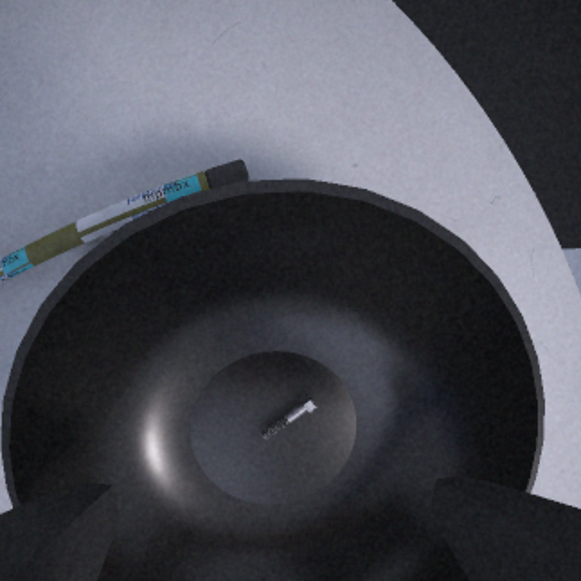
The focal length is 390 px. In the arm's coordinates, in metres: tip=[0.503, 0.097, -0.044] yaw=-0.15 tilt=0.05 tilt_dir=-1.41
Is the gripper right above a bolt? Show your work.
Bolt: pixel (290, 416)
Spot straight below the gripper: (267, 439)
Offset right in the image ~ 0.007 m
Offset up in the image ~ 0.011 m
Image right, in the arm's axes = (cos(yaw), sin(yaw)) = (cos(-0.15), sin(-0.15)) = (0.989, -0.149)
Image up, in the arm's axes = (-sin(yaw), cos(yaw)) = (0.149, 0.989)
Move = offset right * image right + offset up * image up = 0.007 * (0.989, -0.149) + 0.011 * (0.149, 0.989) = (0.009, 0.010) m
New position = tip + move = (0.503, 0.097) + (0.009, 0.010) = (0.512, 0.107) m
Distance to move = sqrt(0.009**2 + 0.010**2) = 0.013 m
Lined up (within 0.02 m)? 0.013 < 0.02, so yes
